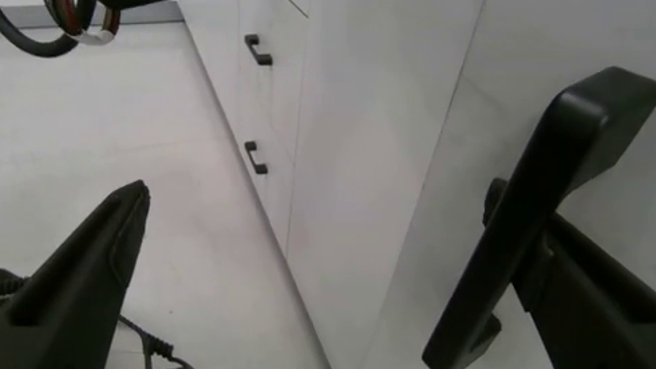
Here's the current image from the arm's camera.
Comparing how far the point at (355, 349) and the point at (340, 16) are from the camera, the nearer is the point at (340, 16).
